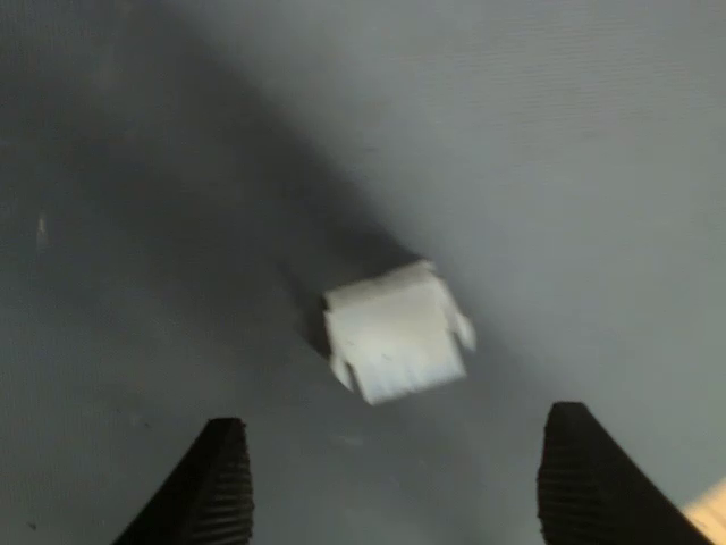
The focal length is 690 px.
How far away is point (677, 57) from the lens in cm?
14.0

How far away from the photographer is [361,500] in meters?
0.179

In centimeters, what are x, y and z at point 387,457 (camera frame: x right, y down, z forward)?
(0.6, 4.7, 17.4)

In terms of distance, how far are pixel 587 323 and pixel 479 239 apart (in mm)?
35

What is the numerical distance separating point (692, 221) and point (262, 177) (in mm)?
95

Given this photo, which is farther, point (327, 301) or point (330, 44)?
point (327, 301)

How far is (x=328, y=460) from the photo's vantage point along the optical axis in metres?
0.174

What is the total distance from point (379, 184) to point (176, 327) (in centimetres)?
5.6

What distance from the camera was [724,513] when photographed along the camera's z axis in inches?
7.54

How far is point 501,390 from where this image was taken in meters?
0.169

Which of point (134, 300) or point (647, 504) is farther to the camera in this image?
point (134, 300)

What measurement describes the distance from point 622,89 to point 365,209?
0.058 metres

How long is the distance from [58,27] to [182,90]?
0.024 metres

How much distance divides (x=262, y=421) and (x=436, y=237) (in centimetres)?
6.2

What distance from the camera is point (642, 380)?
170 mm

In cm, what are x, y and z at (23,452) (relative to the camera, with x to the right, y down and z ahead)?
(-8.1, 4.3, 16.6)

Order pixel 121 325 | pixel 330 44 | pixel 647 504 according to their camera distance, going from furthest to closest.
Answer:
pixel 121 325
pixel 330 44
pixel 647 504

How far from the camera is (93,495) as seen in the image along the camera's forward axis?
0.173 meters

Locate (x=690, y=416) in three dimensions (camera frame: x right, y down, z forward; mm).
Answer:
(82, 36, 176)

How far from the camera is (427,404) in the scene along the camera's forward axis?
0.555 ft

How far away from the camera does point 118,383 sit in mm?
161

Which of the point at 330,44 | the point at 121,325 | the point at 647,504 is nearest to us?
the point at 647,504

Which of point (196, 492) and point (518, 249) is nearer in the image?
point (196, 492)
